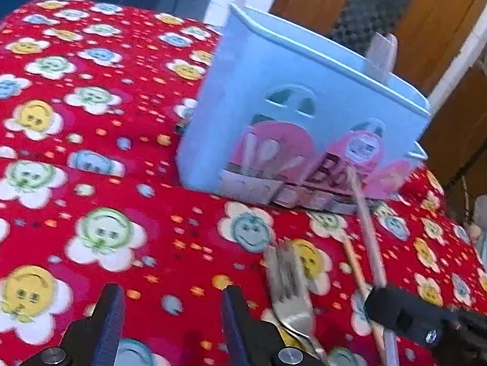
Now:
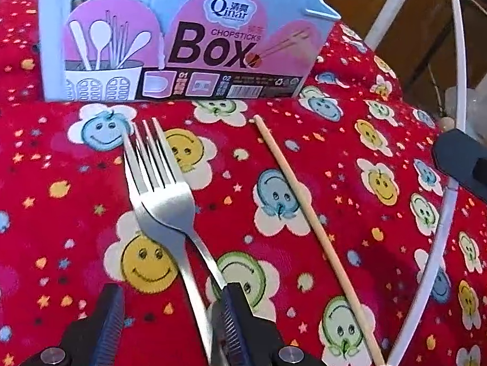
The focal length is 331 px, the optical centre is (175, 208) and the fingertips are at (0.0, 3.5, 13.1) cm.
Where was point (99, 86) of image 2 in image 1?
[244, 189]
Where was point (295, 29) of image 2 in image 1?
[396, 166]
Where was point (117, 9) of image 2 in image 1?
[290, 135]
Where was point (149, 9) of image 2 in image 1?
[311, 139]
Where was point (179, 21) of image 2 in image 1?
[326, 152]
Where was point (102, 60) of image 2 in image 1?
[258, 170]
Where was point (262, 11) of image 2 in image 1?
[381, 152]
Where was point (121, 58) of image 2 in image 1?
[274, 172]
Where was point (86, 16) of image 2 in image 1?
[263, 133]
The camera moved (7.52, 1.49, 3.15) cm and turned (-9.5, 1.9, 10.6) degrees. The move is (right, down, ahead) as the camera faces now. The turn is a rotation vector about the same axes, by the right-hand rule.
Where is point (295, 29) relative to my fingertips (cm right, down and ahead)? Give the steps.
Same point in image 1: (396, 166)
Lens distortion: too large to triangulate
Depth by eye ≈ 17.3 cm
Right of the camera ≈ 7.4 cm
Down from the camera ≈ -11.0 cm
Offset = (right, down, depth) − fingertips = (7.4, -11.0, 17.3) − (0.0, 3.5, 13.1) = (7.4, -14.5, 4.2) cm
Would closing now pinch that exact spot? no
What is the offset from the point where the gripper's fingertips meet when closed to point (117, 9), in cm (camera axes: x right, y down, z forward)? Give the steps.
Same point in image 1: (290, 135)
Lens distortion: too large to triangulate
Depth by eye ≈ 13.6 cm
Right of the camera ≈ -2.8 cm
Down from the camera ≈ -9.5 cm
Offset = (right, down, depth) − fingertips = (-2.8, -9.5, 13.6) − (0.0, 3.5, 13.1) = (-2.8, -13.0, 0.5) cm
Would closing now pinch that exact spot? no
